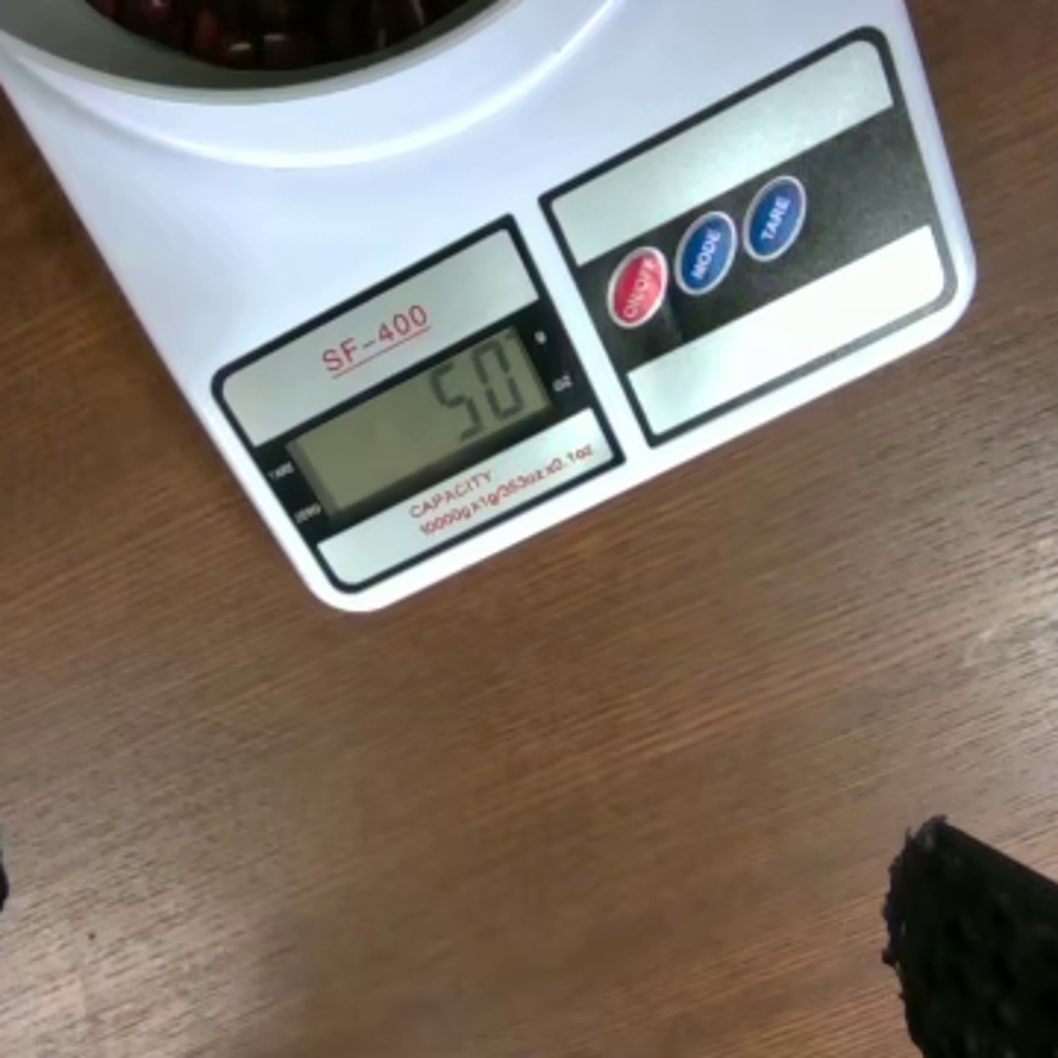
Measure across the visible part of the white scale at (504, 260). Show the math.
True size ~ 16.6 cm
Edge pixels: (133, 305), (965, 305)
Size in pixels = 965 - 133 = 832 px
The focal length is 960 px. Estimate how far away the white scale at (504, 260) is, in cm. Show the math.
Distance from the camera = focal length * true size / size in pixels = 960 * 16.6 / 832 = 19.2 cm
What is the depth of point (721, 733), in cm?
23.5
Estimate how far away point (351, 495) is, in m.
0.201
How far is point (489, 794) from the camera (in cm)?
24.0
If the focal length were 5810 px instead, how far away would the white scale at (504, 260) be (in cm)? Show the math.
Distance from the camera = focal length * true size / size in pixels = 5810 * 16.6 / 832 = 115.9 cm
